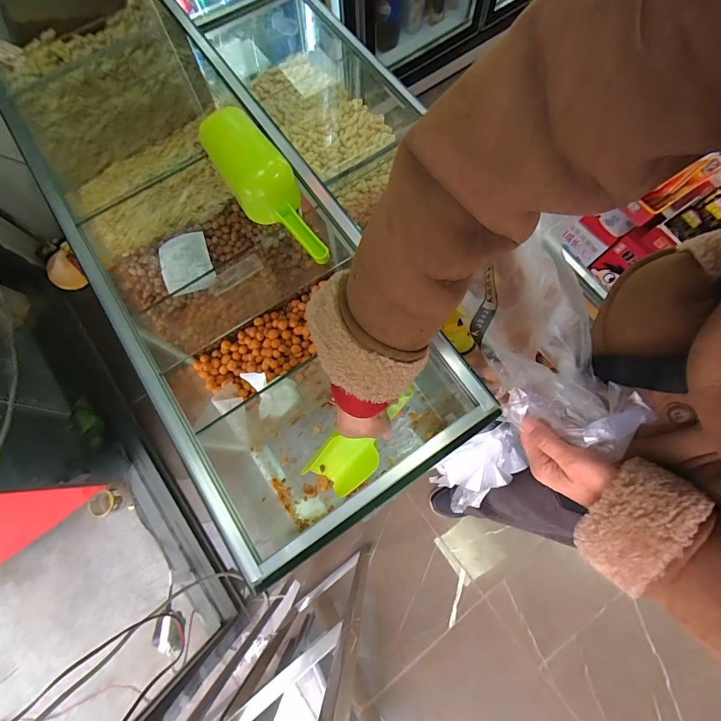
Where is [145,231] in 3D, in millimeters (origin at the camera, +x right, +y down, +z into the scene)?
(-325, -196, 548)

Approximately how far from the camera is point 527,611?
3.484 ft

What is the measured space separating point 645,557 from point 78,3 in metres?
1.529

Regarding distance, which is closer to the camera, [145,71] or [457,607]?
[145,71]

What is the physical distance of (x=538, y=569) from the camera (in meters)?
1.102

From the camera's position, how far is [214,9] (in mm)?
1034

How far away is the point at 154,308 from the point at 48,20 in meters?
1.005

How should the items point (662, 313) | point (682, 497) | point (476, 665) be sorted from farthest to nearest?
point (476, 665), point (662, 313), point (682, 497)

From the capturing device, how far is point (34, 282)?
4.061 ft

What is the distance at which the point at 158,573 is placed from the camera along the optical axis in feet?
3.395

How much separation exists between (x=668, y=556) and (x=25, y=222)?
1.684 metres

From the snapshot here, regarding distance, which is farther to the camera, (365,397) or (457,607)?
(457,607)

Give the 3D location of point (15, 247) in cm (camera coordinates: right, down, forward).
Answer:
(-115.4, -37.9, 121.1)

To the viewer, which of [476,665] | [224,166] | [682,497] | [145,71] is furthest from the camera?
[476,665]

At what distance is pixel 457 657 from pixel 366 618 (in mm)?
278

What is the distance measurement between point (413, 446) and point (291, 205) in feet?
1.323

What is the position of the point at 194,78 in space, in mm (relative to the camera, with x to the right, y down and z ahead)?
(-252, -428, 550)

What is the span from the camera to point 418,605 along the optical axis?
42.45 inches

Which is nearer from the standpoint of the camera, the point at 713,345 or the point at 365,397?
the point at 713,345

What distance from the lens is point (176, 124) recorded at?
1.939 feet

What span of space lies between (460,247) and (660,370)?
0.235 m

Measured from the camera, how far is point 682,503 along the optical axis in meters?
0.276

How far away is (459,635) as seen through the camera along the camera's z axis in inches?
41.07
